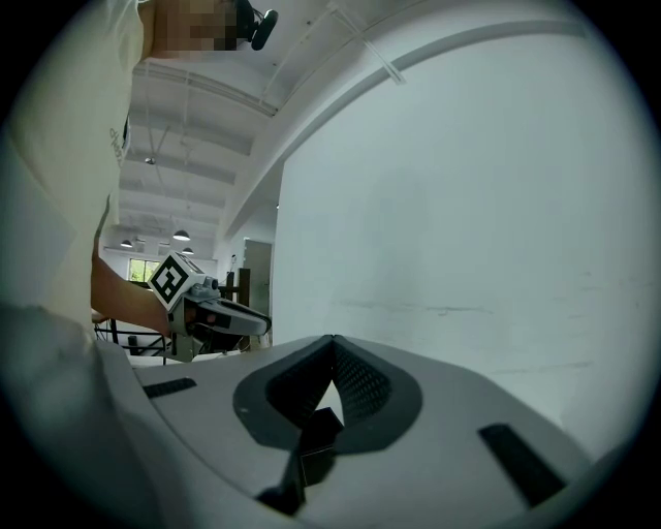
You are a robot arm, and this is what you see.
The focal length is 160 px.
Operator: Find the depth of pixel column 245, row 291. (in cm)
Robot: About 188.9 cm.
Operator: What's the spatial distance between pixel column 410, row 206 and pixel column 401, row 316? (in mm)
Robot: About 317 mm.
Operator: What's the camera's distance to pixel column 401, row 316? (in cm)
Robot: About 39.9 cm.
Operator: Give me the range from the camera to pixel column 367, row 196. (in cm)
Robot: About 52.7 cm.
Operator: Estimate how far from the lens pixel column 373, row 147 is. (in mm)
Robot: About 521 mm.
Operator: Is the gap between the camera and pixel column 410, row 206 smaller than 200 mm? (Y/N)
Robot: N.
